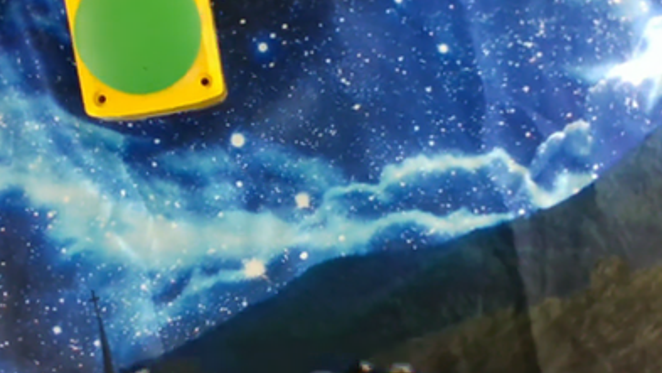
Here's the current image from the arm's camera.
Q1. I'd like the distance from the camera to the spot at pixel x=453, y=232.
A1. 17.9 inches

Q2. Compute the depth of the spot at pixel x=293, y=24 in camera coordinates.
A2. 17.3 inches

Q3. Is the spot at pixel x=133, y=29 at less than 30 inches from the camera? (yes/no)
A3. Yes

